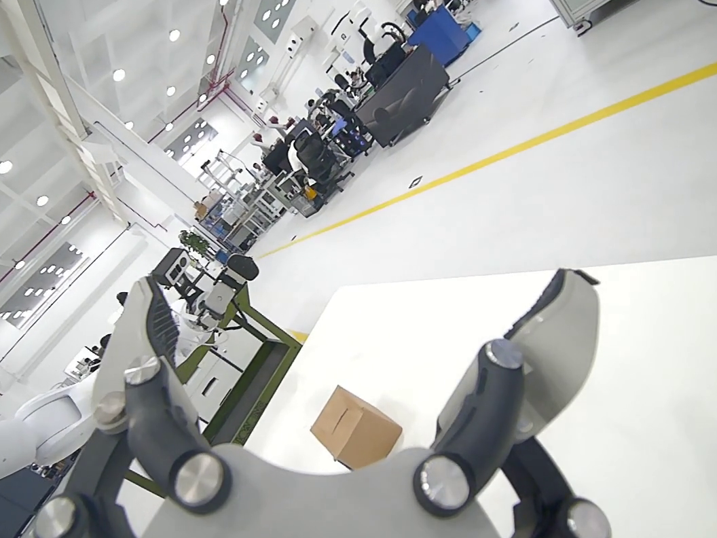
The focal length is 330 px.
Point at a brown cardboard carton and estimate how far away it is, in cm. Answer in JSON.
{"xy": [352, 428], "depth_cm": 43.6}
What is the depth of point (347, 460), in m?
0.43
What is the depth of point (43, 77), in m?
3.42
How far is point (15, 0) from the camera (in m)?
2.60
